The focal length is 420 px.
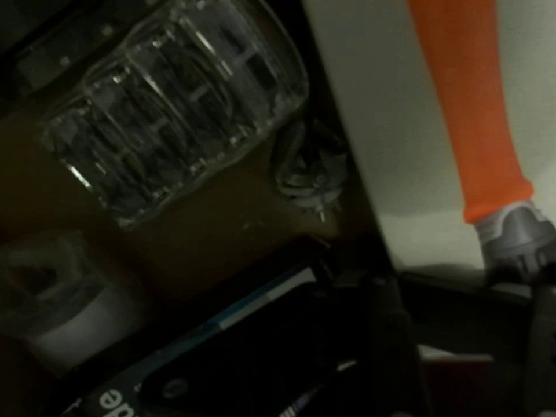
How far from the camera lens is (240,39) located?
0.125 m

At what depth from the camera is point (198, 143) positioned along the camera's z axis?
13.9cm

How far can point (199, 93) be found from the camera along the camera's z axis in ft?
0.433

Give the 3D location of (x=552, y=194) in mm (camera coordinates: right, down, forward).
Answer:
(83, -4, 124)

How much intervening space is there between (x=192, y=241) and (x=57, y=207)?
51 mm

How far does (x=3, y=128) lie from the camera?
15.5cm

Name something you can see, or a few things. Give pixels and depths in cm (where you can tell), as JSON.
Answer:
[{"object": "pale panel", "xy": [549, 116], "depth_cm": 11.5}, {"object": "clear ridged pack", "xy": [178, 116]}]

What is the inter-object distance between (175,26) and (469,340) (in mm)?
113

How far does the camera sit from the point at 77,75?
14.5 cm

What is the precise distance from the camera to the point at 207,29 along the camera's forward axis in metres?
0.124

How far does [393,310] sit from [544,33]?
0.081 meters

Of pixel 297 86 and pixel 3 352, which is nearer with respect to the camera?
pixel 297 86

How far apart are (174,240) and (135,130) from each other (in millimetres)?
47

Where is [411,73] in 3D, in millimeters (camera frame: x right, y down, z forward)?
(36, -36, 112)

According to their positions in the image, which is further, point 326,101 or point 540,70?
point 326,101

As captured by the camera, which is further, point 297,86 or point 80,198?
point 80,198

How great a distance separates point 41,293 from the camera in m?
0.154

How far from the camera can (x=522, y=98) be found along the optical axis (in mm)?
113
